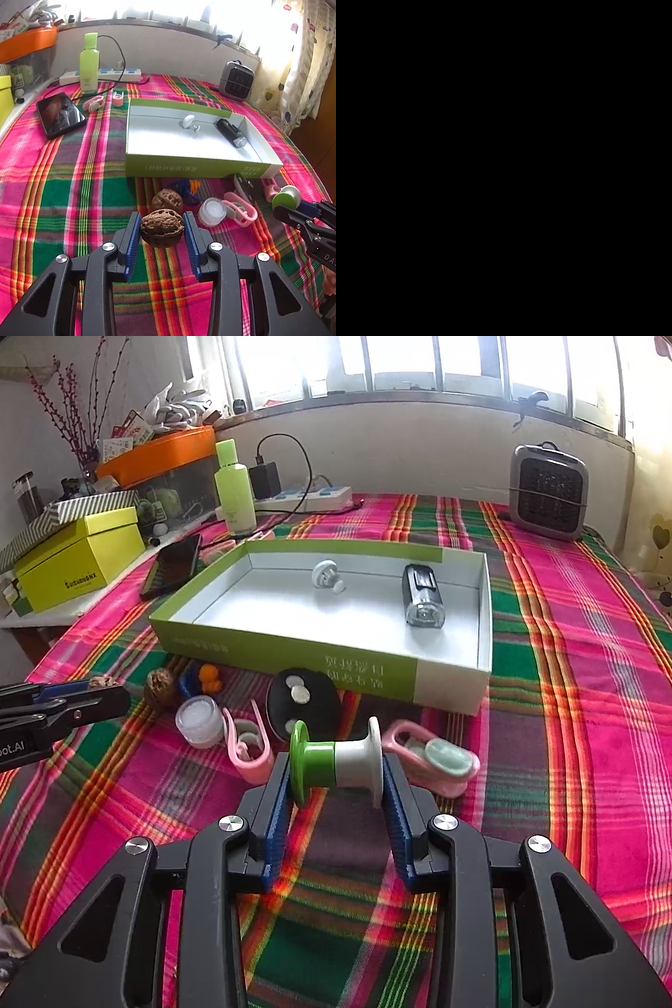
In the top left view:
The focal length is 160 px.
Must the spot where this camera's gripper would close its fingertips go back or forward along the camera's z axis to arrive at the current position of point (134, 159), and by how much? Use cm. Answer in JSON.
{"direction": "forward", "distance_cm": 2.8}

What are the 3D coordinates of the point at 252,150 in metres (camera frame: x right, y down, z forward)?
(0.166, -0.036, 0.281)

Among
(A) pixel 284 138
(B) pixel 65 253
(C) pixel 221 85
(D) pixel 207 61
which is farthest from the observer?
(D) pixel 207 61

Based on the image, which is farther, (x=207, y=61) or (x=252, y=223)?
(x=207, y=61)

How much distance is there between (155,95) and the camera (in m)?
0.358

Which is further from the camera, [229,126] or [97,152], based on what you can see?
[229,126]

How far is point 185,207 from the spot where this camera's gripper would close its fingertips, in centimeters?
4.8

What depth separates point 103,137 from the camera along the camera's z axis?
0.716 feet

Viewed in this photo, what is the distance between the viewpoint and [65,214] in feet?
0.437

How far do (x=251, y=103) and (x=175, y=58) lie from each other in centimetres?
36.2

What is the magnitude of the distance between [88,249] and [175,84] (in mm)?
498

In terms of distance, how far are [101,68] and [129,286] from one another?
68.0cm

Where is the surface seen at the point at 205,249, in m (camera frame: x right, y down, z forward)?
(0.021, 0.043, 0.075)

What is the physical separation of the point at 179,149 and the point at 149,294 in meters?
0.189

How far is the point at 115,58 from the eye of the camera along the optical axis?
1.623 feet

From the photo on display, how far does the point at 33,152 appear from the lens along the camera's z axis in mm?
173

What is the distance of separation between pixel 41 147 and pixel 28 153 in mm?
24

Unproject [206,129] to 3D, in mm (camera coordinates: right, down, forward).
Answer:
(74, -74, 291)

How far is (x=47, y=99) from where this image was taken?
0.831ft

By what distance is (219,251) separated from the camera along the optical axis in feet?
0.237

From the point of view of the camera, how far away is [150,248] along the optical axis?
0.132 metres

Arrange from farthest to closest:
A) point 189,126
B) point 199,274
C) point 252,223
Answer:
point 189,126
point 252,223
point 199,274

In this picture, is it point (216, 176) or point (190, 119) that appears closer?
point (216, 176)

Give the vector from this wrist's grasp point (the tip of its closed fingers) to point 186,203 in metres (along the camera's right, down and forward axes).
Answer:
(0.026, -0.003, 0.043)

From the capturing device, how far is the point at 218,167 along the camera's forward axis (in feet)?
0.627

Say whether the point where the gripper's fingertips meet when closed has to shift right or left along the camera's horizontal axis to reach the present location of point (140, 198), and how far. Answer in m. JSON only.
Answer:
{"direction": "left", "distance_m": 0.024}

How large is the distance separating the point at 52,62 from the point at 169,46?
481 millimetres
